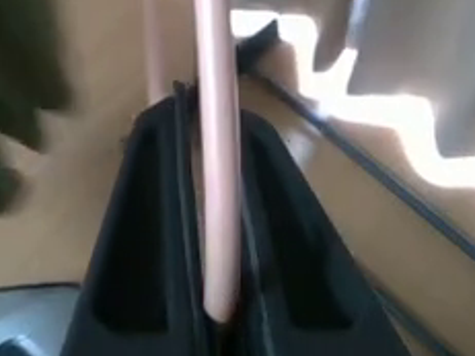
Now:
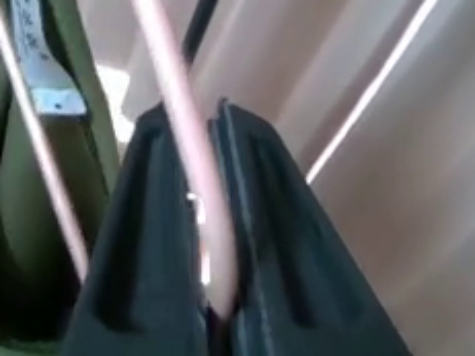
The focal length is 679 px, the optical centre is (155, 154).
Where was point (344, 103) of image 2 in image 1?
out of view
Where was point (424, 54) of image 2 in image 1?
out of view
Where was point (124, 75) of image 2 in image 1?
out of view
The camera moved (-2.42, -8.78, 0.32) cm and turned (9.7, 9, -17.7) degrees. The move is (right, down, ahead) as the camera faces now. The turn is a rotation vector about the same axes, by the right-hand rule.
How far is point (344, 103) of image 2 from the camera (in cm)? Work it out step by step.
In image 1: out of view, so can't triangulate
Depth ≈ 91.2 cm
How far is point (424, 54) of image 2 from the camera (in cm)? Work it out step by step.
In image 1: out of view, so can't triangulate
Depth ≈ 76.9 cm
